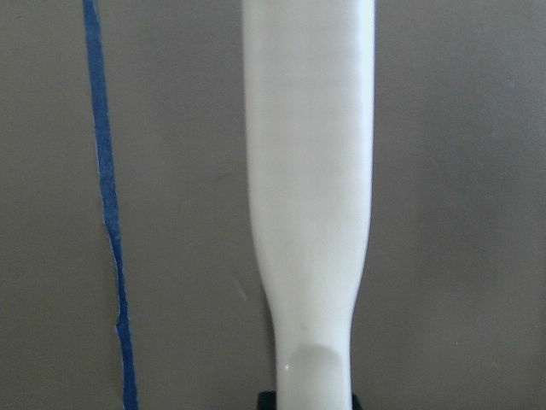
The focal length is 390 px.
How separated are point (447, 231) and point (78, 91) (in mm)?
238

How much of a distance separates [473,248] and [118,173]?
21.8 cm

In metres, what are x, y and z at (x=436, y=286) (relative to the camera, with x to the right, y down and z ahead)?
(0.096, 0.049, 0.234)

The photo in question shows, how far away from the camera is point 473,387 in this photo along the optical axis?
0.777 feet

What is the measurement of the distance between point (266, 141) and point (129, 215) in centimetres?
13.6

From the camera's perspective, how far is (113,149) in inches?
9.59

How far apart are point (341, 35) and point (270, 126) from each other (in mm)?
43

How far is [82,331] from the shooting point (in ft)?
0.84

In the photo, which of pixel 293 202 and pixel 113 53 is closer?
pixel 293 202

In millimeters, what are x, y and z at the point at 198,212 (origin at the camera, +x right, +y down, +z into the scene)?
(-46, 5, 242)

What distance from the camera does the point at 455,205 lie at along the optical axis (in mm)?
229

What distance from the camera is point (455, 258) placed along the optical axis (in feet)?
0.76

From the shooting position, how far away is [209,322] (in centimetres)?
24.7

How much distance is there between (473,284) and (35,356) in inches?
11.06

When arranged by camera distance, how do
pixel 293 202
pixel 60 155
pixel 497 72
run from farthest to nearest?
1. pixel 60 155
2. pixel 497 72
3. pixel 293 202

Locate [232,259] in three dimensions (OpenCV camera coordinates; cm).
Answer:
(-2.6, 3.4, 24.3)

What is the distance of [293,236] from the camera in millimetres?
141

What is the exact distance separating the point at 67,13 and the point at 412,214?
240 mm

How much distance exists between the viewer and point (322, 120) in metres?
0.14

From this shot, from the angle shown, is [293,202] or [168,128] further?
[168,128]

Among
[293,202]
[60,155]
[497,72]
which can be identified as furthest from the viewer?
[60,155]

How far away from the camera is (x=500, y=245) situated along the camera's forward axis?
229mm
